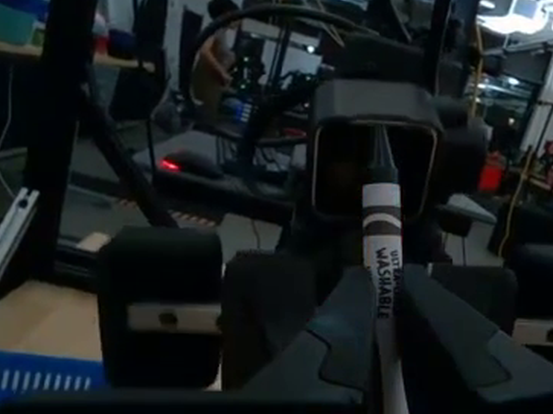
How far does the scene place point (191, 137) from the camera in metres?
1.302

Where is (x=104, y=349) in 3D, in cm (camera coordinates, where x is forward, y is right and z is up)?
(18.6, -6.1, -5.1)

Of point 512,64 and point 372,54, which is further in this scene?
point 512,64

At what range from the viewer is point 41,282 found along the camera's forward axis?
1.989ft

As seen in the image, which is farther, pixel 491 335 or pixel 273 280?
pixel 273 280

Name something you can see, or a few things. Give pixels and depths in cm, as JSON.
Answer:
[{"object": "grey-white crayon", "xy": [378, 239], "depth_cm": 10.3}]

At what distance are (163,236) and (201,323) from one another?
1.35 inches

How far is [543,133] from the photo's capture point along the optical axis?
4.646m

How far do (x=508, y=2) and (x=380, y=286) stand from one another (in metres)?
5.531

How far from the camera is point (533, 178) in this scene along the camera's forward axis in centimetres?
432.2

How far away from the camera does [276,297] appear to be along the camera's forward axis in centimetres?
15.6

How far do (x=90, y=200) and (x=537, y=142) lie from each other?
3970mm

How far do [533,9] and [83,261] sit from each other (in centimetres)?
530.6

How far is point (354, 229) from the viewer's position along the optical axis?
0.609ft

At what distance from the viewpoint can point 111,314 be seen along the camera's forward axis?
18.2 cm

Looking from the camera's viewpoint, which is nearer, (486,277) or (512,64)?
(486,277)

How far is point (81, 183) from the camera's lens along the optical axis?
10.764 ft

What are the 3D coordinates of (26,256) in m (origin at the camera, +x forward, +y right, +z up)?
(0.590, -0.278, -0.056)
